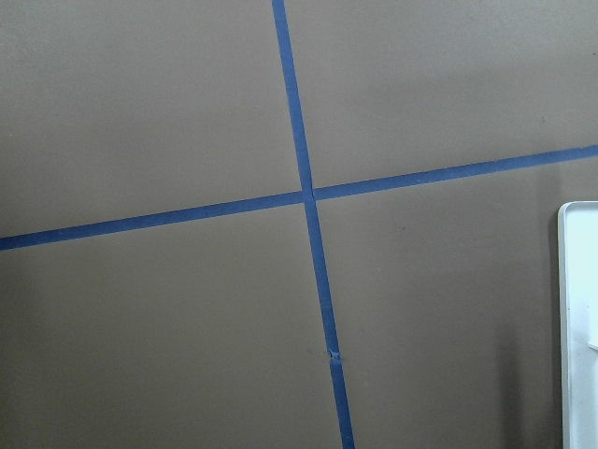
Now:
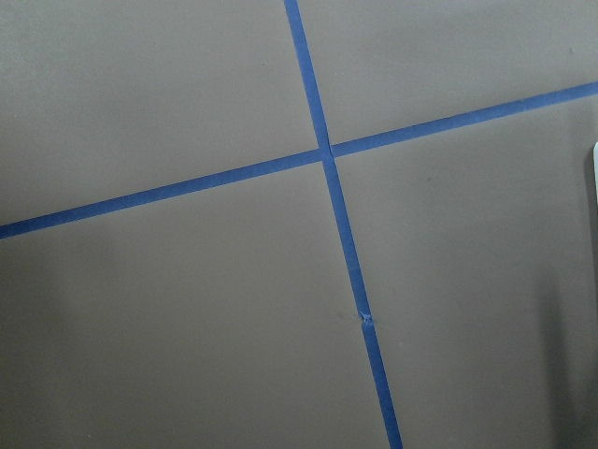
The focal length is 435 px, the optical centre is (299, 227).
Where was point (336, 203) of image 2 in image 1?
[314, 244]
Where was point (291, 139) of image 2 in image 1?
[276, 180]
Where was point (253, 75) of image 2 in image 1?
[245, 116]
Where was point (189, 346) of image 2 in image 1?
[161, 371]
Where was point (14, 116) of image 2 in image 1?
[10, 135]
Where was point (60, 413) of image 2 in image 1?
[29, 428]
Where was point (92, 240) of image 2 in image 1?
[75, 261]
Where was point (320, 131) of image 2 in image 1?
[305, 174]
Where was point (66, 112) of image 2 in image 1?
[61, 136]
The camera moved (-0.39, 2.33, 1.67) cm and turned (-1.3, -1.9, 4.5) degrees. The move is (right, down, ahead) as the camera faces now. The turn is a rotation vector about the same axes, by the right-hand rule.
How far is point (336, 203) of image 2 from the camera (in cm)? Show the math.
Match in image 1: (314, 244)
Lens distortion: small
With the camera's turn undone = (314, 244) rotated by (1.3, 1.9, -4.5) degrees = (329, 232)
Disparity in y = 232 - 203 = 29 px
Pixels from centre = 232 - 227 = 5 px
Depth = (focal length · move down - pixels from centre · move ahead) / disparity = (435 · 2.33 - 5 · 1.67) / 29 = (1013.55 - 8.35) / 29 = 1005.2 / 29 = 34.7 cm
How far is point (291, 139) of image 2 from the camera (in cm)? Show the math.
Match in image 1: (276, 180)
Lens distortion: small
With the camera's turn undone = (276, 180) rotated by (1.3, 1.9, -4.5) degrees = (286, 171)
Disparity in y = 171 - 139 = 32 px
Pixels from centre = 171 - 227 = -56 px
Depth = (focal length · move down - pixels from centre · move ahead) / disparity = (435 · 2.33 - (-56) · 1.67) / 32 = (1013.55 - (-93.52)) / 32 = 1107.07 / 32 = 34.6 cm
